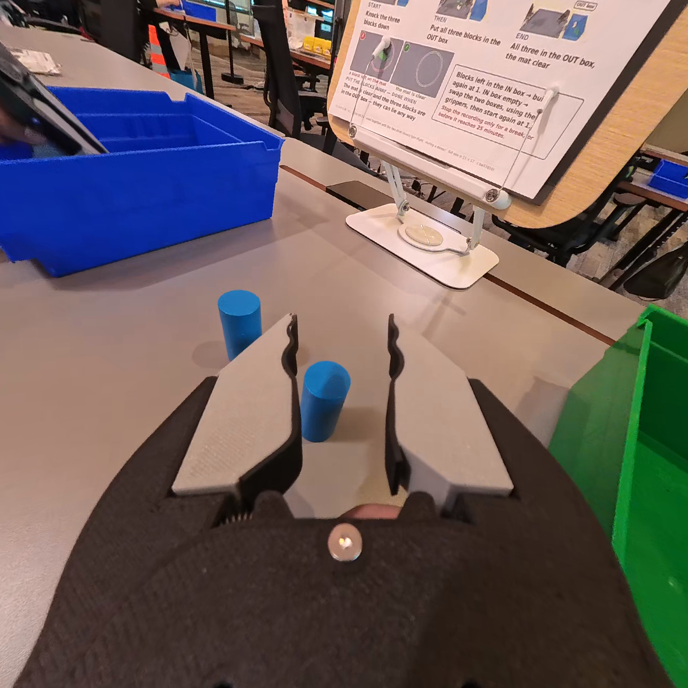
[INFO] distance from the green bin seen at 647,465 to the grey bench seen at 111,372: 450 millimetres
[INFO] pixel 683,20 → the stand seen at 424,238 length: 282 millimetres
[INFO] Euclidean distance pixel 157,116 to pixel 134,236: 243 millimetres
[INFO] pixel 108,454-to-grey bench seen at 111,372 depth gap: 37 millimetres
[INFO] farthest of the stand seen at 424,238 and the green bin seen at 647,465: the stand
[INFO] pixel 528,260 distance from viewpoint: 499 millimetres
